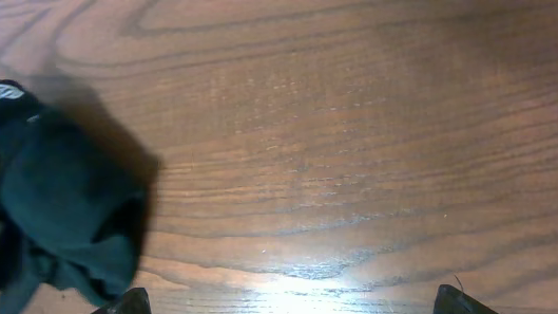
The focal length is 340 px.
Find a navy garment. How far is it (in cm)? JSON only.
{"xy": [68, 197], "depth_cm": 28.5}
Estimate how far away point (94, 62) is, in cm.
33.9
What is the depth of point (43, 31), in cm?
36.1
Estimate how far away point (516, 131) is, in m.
0.218
